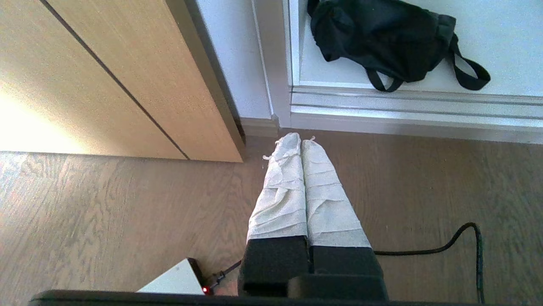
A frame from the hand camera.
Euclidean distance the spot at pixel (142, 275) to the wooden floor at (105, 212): 0.21 m
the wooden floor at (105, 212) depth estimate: 0.76 m
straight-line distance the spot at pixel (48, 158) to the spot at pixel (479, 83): 1.25 m
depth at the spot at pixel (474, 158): 0.73 m
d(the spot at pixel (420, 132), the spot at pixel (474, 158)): 0.15 m
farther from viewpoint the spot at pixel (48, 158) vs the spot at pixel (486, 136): The spot at pixel (48, 158)
